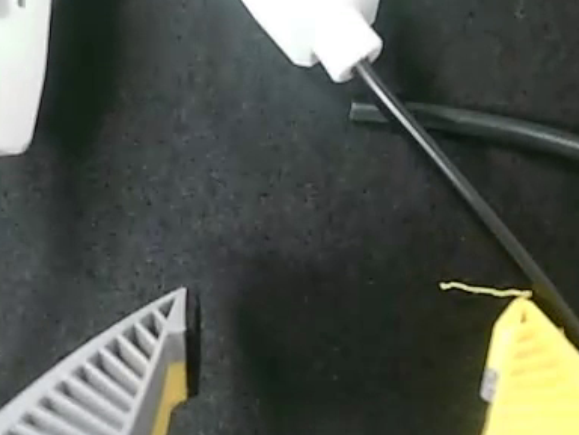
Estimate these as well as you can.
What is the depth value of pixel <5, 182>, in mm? 140 mm
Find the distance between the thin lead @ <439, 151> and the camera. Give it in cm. 12.6 cm
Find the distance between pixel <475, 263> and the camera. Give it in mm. 128 mm
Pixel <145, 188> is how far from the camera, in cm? 13.6 cm
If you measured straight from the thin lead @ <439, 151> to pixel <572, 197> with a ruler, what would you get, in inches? 1.0 in
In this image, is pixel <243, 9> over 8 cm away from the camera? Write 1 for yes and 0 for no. 1
